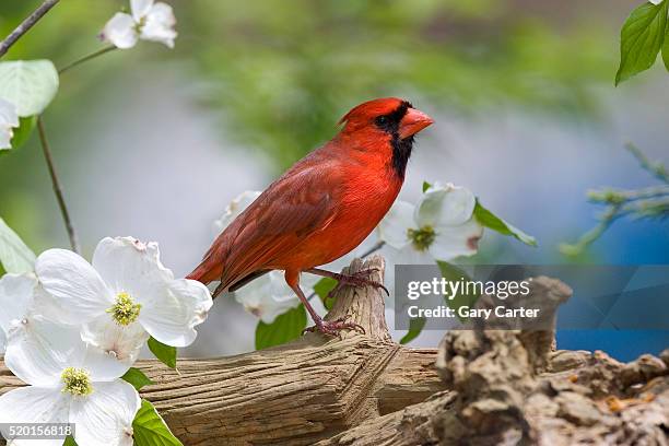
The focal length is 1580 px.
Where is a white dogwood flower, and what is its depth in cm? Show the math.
Position in the image: (125, 296)
Endpoints: (35, 270), (203, 320)
Size in the image = sqrt((203 - 35)**2 + (320 - 270)**2) = 175 px
True size ~ 9.1 cm
Depth = focal length * true size / size in the image = 1580 * 9.1 / 175 = 82.2 cm
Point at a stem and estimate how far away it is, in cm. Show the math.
Position in the image: (57, 187)
Endpoints: (37, 118), (77, 253)
Size in the image = sqrt((77 - 37)**2 + (253 - 118)**2) = 141 px
True size ~ 8.7 cm
Depth = focal length * true size / size in the image = 1580 * 8.7 / 141 = 97.5 cm
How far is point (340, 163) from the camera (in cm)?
99.8
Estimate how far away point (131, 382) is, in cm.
83.4
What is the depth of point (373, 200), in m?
0.970
